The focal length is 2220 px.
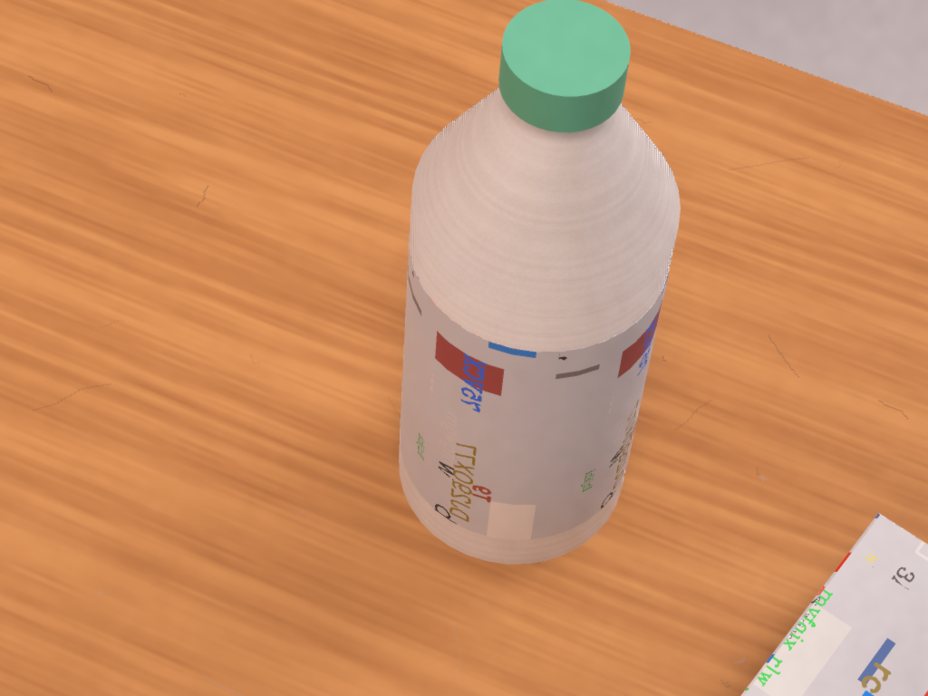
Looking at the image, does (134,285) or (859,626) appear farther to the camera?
(134,285)

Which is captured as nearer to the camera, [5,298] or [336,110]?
[5,298]

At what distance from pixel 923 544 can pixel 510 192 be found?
0.174 m

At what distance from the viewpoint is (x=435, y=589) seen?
25.63 inches

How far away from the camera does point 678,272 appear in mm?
719

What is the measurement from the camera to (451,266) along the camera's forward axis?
55.1cm

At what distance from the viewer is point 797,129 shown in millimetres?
755

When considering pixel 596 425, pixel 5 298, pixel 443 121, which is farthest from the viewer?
pixel 443 121

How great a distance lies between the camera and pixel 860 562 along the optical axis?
62.0 centimetres

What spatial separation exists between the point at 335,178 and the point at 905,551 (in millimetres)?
229

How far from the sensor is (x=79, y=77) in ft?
2.466

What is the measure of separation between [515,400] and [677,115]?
0.205 meters

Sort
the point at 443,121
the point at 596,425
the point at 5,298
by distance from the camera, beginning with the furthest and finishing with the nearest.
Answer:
the point at 443,121 > the point at 5,298 > the point at 596,425

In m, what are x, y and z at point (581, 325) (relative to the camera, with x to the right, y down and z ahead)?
(0.029, -0.006, 0.555)

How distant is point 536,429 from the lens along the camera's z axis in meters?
0.593

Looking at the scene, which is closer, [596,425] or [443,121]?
[596,425]

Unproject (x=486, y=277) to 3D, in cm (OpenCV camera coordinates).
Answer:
(0.5, -1.7, 54.6)

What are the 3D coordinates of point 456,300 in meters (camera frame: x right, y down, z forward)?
(-0.002, -0.012, 0.558)

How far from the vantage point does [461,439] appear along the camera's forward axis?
608 mm

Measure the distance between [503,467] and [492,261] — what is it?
86 millimetres

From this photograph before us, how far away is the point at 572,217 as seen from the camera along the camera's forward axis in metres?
0.536

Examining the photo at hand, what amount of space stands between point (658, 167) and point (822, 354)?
16.7 centimetres

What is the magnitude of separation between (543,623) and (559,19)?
7.90 inches
